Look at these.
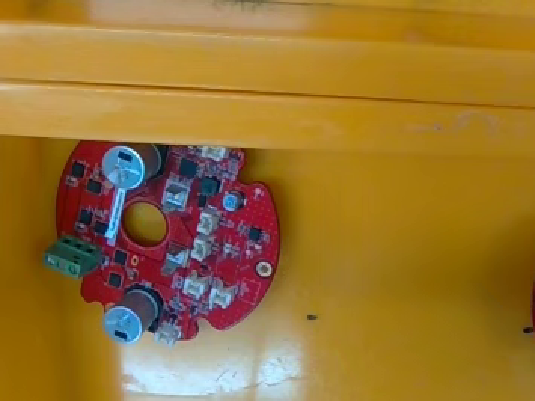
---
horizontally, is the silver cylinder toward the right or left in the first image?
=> left
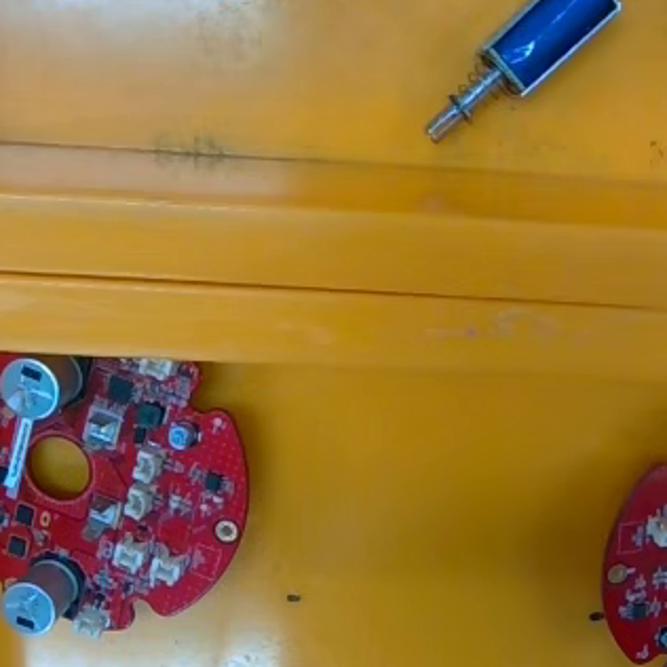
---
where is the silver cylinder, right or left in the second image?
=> left
